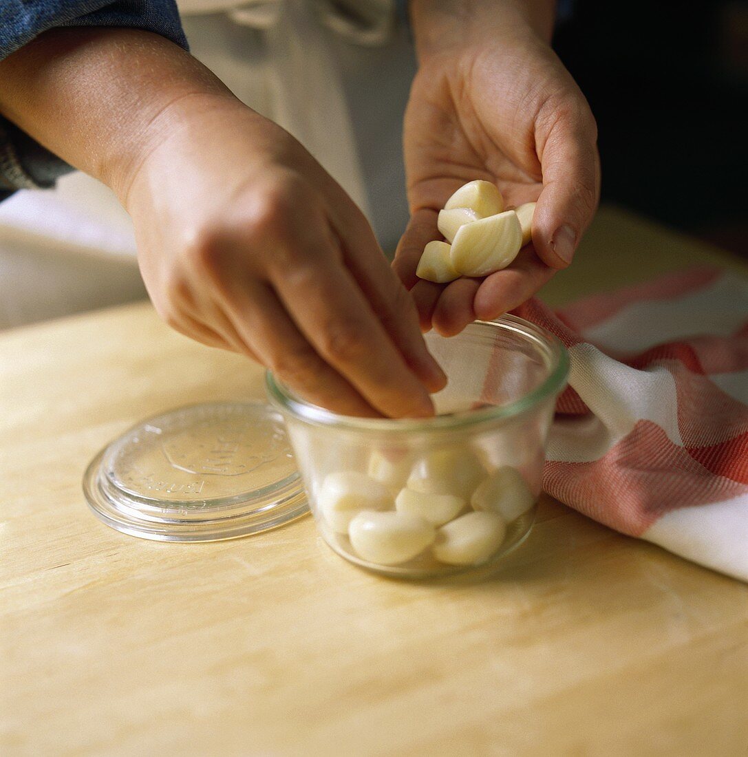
How far do you reckon the glass jar at [437, 458] is from the glass jar rim at [444, 420]?
Answer:
2.1 centimeters.
What's the distance from my viewpoint to the glass jar rim at [444, 420]?
Answer:
42.2 centimeters.
Does the glass lid at [198, 475] or the glass jar at [437, 458] sit farther from the camera?
Answer:
The glass lid.
The peeled garlic clove at [390, 536] — depth?
Answer:
43.7 centimeters.
